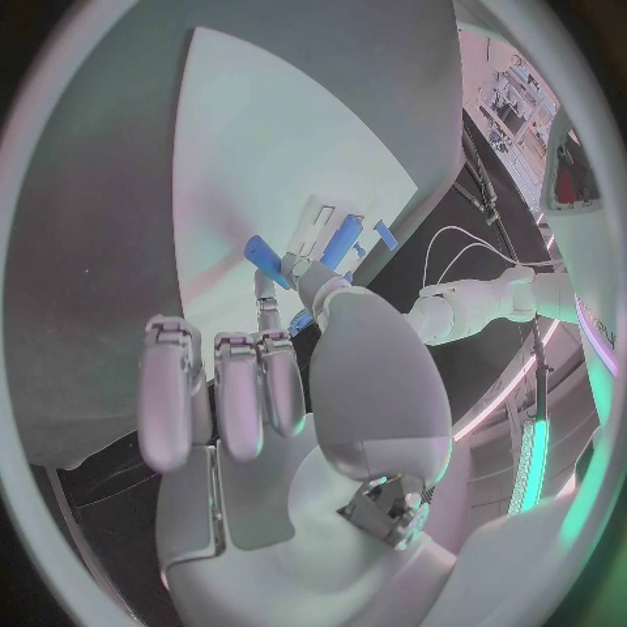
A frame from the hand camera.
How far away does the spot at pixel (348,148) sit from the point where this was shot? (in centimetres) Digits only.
12
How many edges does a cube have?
A cube has 12 edges.
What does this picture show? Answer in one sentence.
A robot hand is holding a blue cylindrical object over a white surface with other blue pieces on it.
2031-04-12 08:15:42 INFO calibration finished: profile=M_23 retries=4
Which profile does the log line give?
M_23
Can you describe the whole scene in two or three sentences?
A pale robot hand with jointed fingers fills much of the view, pinching a blue cylinder near a white surface where more blue pieces lie. Another pale robotic arm reaches in from the right, with a thin white cable looping above it. The background has dark grey areas and glowing strips of light, and the picture's round edge suggests a wide-angle lens.
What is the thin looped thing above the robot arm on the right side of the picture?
It looks like a thin white cable.
